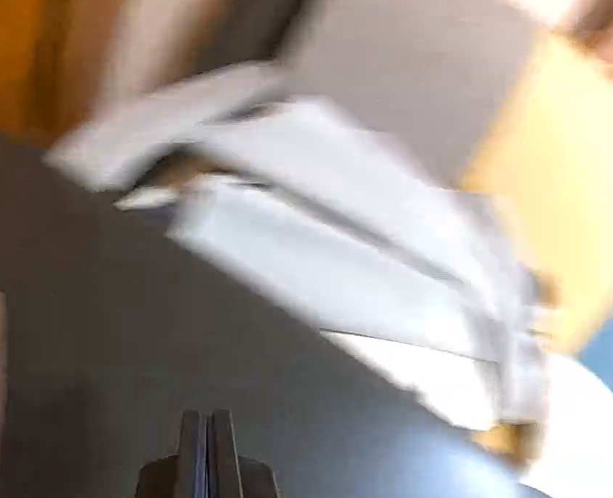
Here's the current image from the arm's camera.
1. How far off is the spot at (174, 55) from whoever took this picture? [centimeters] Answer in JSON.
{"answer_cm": 110.7}
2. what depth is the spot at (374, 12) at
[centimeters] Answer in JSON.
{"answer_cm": 74.0}
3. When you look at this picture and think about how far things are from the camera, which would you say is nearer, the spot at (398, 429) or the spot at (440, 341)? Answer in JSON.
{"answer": "spot at (398, 429)"}
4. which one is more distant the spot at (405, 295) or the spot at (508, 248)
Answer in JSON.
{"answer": "spot at (508, 248)"}
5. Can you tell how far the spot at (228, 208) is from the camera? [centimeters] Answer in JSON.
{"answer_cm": 51.5}
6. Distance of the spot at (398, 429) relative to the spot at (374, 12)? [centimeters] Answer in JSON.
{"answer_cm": 71.8}
